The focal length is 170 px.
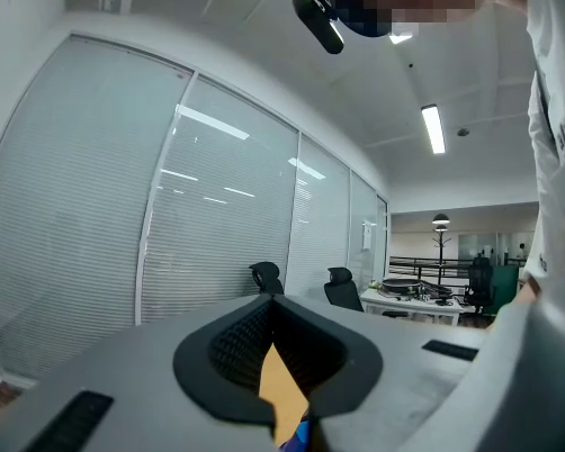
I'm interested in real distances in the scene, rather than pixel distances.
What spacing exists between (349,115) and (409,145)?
1625 mm

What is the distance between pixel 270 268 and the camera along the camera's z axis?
1.199 meters

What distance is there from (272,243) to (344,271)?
842mm

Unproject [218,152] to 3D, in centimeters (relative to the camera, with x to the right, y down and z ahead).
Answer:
(-42.7, -49.5, 103.1)

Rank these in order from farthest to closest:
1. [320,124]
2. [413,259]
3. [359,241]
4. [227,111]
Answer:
[413,259]
[359,241]
[320,124]
[227,111]

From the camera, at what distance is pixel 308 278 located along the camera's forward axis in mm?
1669

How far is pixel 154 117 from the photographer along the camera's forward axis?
0.738 m

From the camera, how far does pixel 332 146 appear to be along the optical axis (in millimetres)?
1981

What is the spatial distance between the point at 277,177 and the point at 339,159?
1081 mm

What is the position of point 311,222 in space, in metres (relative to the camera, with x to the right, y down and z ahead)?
(0.284, -0.038, 1.671)

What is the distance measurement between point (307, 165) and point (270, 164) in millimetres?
480

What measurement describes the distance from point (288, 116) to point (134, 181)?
1.430 metres

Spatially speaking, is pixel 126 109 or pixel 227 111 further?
pixel 227 111

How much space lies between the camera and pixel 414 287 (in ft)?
4.998

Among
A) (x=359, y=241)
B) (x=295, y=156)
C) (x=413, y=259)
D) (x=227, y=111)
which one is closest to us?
(x=227, y=111)

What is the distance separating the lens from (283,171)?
4.641ft

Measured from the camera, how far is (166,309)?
0.840 metres

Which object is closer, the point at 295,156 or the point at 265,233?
the point at 265,233

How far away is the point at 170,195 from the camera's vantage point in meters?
0.853

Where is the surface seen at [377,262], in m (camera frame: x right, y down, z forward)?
(1.844, 0.728, 3.081)

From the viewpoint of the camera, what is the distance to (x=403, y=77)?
5.147 feet

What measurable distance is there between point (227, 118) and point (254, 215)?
0.749 meters

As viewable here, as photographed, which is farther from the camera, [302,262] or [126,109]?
[302,262]
